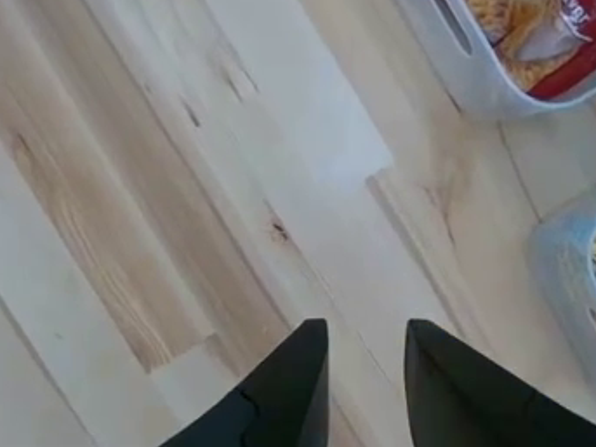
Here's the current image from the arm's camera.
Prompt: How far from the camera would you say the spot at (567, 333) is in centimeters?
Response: 30.6 cm.

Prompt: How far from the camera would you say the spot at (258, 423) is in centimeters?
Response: 6.4 cm.

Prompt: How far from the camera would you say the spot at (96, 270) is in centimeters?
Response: 30.3 cm.

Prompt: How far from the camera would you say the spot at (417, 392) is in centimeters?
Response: 9.7 cm.

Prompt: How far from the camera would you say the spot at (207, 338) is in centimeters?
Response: 30.3 cm.

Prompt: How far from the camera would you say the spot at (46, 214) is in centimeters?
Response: 30.4 cm.

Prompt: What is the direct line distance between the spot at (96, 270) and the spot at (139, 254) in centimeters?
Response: 2.5 cm.

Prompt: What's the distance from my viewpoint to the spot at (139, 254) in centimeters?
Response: 30.4 cm.

